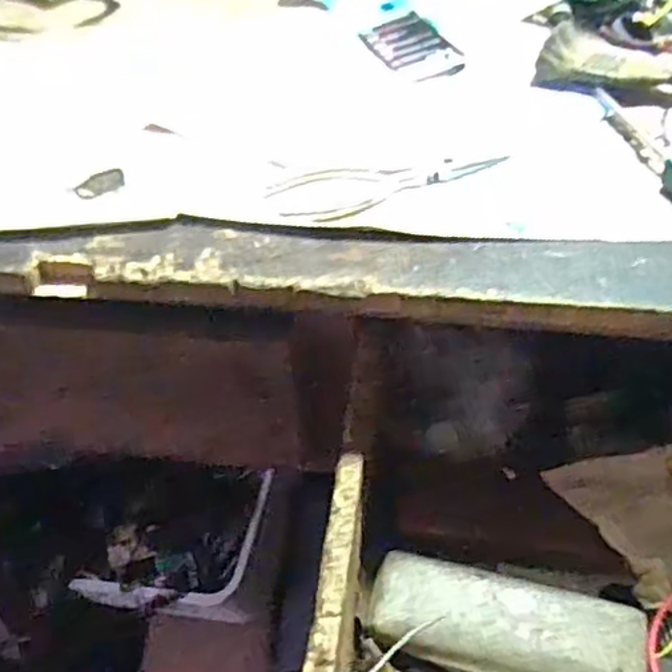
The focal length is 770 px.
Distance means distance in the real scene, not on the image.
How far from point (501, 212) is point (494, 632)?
0.772 ft

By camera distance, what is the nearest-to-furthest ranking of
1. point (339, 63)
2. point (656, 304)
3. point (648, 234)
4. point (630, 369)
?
1. point (656, 304)
2. point (648, 234)
3. point (630, 369)
4. point (339, 63)

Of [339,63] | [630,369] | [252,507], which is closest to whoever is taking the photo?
[630,369]

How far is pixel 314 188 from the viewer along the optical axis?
0.47 m

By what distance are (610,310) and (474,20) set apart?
32.3 cm

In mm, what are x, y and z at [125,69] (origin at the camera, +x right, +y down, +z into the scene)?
(-164, -208, 597)

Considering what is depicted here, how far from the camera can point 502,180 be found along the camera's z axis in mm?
470

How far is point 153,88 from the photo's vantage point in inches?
22.46

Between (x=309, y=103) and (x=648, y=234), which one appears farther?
(x=309, y=103)

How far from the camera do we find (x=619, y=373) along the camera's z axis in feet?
1.65

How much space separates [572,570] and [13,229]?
15.70 inches

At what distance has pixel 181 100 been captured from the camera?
1.821 ft

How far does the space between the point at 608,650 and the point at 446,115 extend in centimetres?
34.6

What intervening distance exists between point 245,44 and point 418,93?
16.2 centimetres

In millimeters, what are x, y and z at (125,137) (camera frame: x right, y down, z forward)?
(-145, -136, 526)

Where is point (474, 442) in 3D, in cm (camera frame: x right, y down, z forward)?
(9.0, 7.0, 50.2)

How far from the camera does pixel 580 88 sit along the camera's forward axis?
1.769ft

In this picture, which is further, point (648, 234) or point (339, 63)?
point (339, 63)

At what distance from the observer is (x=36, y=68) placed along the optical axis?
24.20 inches

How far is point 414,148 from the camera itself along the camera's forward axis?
0.49 meters

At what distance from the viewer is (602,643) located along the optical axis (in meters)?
0.42

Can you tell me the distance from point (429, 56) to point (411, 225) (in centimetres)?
19.6
